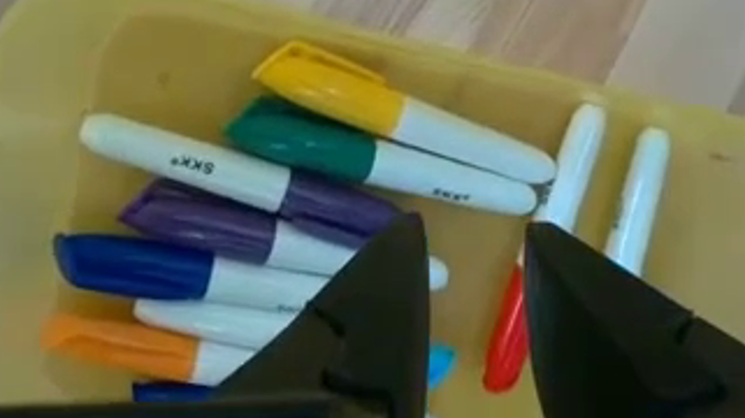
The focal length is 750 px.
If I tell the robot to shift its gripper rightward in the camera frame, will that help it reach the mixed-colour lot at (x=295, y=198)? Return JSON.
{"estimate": "no"}
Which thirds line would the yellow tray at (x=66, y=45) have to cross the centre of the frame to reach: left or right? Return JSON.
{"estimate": "right"}
